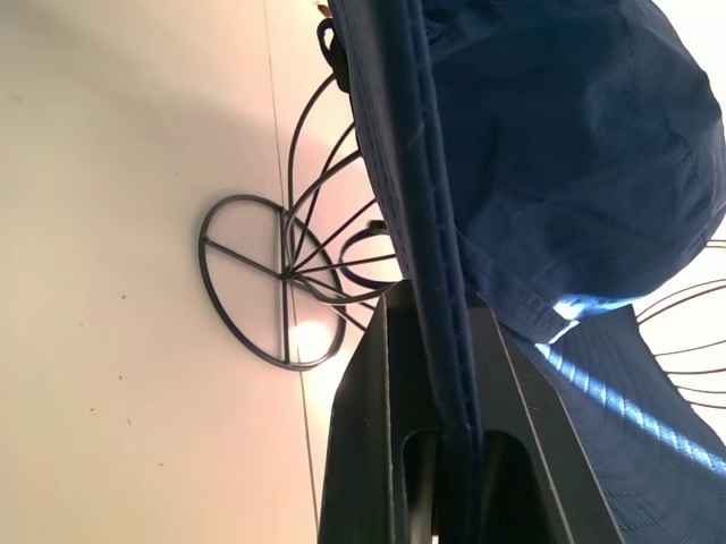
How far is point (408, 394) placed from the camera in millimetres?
64

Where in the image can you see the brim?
[424,215]

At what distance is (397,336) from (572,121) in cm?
9.3

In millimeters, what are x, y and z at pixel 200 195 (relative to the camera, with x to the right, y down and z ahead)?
(-112, -55, 320)

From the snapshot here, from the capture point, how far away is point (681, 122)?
13.3 cm

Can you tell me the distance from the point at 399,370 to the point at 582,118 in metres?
0.10

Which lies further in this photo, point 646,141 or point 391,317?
point 646,141

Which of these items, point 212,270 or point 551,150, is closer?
point 551,150

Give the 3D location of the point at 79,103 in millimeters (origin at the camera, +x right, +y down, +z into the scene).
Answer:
(-177, -107, 282)

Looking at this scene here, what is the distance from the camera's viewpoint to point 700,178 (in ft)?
0.45

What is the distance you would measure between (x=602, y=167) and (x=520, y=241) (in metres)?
0.03

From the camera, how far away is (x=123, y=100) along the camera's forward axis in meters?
0.31

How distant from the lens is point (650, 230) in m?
0.14

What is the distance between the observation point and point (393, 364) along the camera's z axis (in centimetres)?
6.9

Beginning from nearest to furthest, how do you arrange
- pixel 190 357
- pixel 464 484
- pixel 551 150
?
pixel 464 484, pixel 551 150, pixel 190 357

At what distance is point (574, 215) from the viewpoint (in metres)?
0.14

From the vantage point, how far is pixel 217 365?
0.27m
